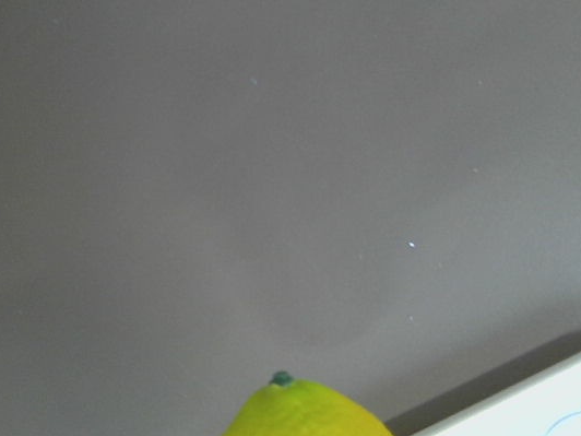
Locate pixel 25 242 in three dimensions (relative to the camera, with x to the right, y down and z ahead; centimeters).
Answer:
(-11.8, 1.1, 22.3)

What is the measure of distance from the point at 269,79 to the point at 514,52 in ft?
0.374

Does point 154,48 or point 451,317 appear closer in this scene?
point 154,48

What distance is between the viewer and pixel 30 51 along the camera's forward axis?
217mm

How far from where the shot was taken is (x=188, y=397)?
0.237 meters

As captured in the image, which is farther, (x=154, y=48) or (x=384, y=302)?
(x=384, y=302)

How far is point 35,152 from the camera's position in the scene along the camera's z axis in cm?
22.0

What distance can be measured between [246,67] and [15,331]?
15.8 centimetres

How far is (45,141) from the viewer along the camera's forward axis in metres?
0.220

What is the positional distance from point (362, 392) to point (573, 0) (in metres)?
0.207

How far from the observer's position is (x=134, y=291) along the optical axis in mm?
230

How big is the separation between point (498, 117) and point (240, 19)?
4.97 inches

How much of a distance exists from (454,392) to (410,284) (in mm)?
58

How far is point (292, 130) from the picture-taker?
23.0cm

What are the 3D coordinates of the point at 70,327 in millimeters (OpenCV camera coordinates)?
(-100, 50, 229)

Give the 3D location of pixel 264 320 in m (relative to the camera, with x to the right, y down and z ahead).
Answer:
(-0.012, 0.048, 0.237)

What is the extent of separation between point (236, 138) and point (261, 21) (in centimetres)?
5.3

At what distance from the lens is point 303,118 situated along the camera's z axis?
0.230m

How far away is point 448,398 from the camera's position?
0.248m

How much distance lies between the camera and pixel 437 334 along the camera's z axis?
245mm
